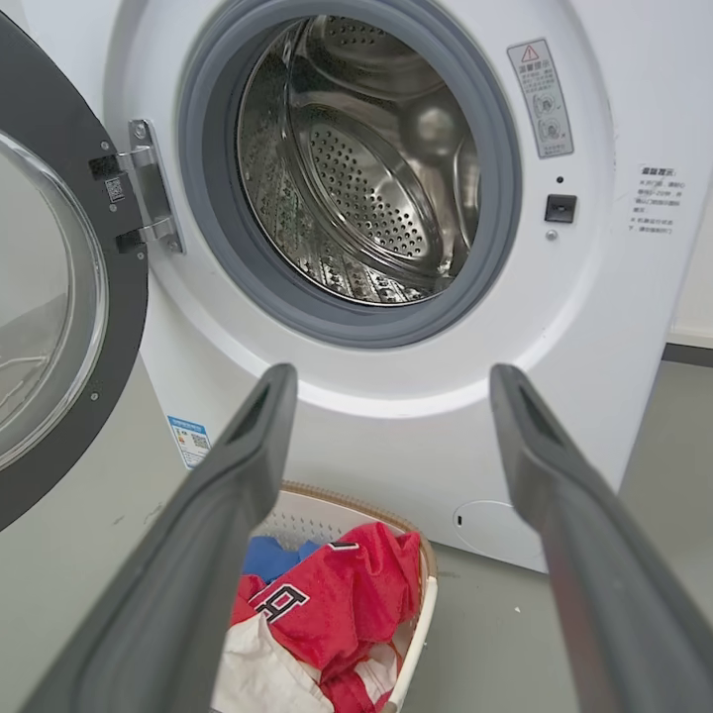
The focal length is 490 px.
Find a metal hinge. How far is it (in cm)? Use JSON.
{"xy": [139, 161], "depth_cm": 49.5}
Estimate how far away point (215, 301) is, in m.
0.582
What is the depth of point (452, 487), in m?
0.579
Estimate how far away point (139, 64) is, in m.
0.459
